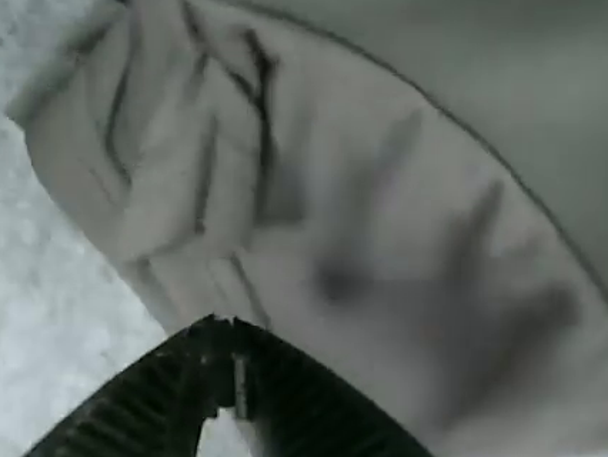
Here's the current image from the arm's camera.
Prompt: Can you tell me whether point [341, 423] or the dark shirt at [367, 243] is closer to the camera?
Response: Point [341, 423] is in front.

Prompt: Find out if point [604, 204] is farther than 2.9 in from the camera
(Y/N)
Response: Y

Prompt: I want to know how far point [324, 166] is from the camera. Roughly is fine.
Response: Somewhere near 13 cm.

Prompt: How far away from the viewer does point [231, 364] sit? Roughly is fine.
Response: I'd say 12 cm.

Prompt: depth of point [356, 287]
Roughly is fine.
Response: Close to 14 cm.

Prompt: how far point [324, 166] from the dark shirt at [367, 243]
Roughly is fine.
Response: My estimate is 2 cm.

